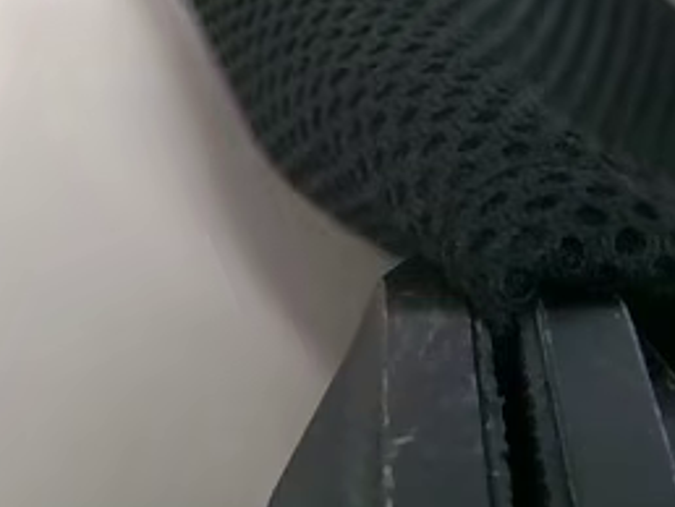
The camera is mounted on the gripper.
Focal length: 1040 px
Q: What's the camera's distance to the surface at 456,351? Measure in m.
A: around 0.071 m
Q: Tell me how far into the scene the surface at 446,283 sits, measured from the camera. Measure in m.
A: around 0.079 m
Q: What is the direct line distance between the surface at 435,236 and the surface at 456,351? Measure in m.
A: around 0.015 m
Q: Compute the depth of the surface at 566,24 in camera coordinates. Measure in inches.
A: around 6.4 in
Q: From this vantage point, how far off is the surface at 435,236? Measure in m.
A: around 0.083 m
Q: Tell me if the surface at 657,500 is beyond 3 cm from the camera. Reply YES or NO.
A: YES
